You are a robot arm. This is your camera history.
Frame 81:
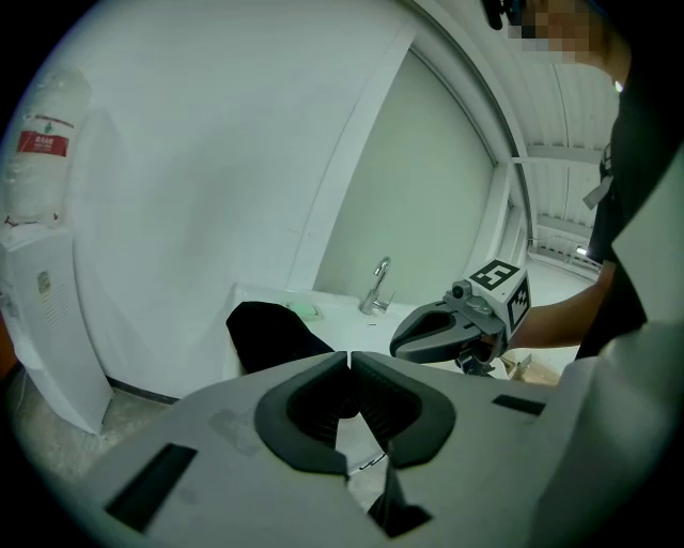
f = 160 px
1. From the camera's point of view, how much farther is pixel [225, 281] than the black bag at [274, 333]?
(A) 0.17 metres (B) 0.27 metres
(A) 0.17 metres
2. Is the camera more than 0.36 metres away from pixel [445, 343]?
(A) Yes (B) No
(B) No
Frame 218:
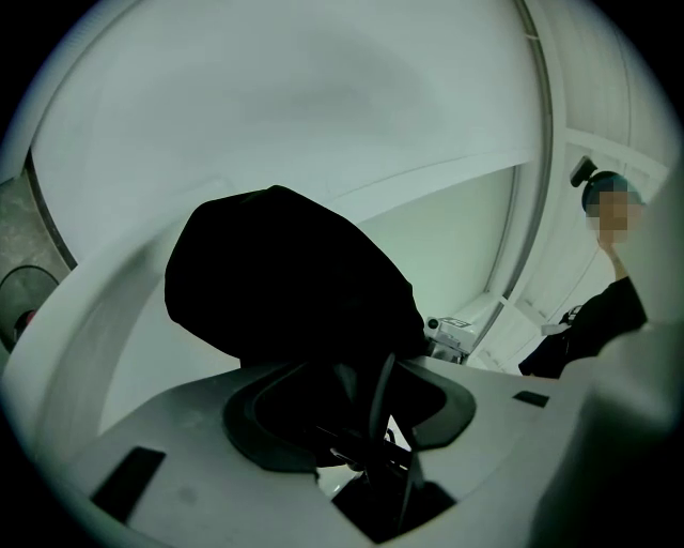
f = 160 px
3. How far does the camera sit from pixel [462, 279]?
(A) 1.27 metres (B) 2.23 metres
(A) 1.27 metres
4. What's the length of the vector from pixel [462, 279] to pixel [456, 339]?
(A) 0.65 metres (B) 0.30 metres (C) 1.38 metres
(C) 1.38 metres
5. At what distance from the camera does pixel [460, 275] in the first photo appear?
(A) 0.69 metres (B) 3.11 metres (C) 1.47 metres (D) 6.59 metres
(C) 1.47 metres
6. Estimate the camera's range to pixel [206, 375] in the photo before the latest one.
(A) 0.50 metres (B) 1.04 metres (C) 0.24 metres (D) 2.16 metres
(A) 0.50 metres
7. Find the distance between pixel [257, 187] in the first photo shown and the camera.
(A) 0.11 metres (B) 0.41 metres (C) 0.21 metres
(B) 0.41 metres
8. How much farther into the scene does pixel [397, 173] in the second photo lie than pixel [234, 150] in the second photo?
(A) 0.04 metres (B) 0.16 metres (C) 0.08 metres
(B) 0.16 metres
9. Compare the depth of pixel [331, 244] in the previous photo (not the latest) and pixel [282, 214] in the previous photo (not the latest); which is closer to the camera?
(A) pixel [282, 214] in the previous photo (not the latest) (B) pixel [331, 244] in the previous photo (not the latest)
(A) pixel [282, 214] in the previous photo (not the latest)
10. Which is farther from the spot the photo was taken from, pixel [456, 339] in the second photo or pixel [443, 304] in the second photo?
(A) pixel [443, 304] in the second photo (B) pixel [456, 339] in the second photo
(A) pixel [443, 304] in the second photo
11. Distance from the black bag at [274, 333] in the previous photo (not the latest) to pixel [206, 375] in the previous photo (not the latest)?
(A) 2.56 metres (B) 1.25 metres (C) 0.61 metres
(C) 0.61 metres
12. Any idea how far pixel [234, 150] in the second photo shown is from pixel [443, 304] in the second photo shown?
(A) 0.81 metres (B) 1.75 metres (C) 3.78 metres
(B) 1.75 metres
